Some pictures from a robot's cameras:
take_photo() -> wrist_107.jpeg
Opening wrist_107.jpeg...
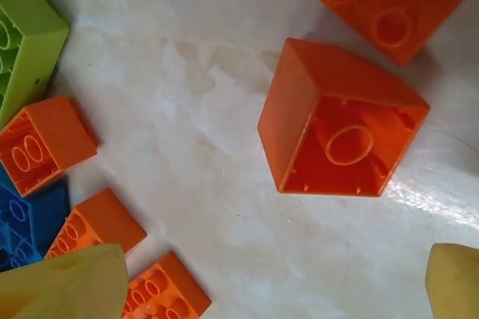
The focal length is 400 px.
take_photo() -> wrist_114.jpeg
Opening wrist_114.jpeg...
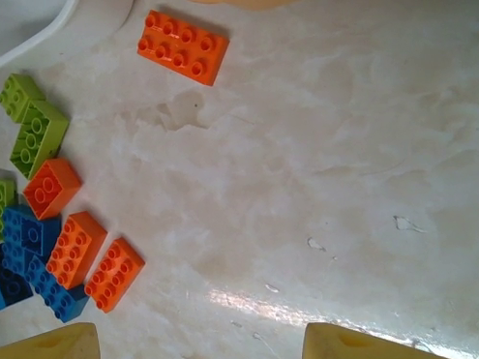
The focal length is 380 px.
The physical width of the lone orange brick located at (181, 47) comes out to 3.2 cm.
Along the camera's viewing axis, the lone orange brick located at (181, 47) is 25.6 cm out.
